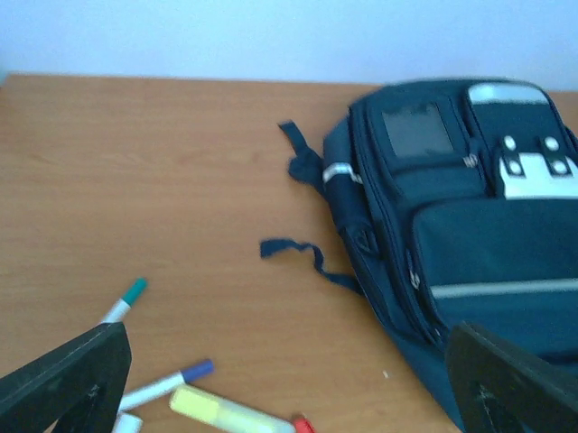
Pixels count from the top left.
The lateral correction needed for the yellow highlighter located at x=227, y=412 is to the left.
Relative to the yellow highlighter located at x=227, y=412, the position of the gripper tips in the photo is higher.
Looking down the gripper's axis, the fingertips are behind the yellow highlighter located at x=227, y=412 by 14.5 cm.
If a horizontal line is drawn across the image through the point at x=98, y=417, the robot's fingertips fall above it.
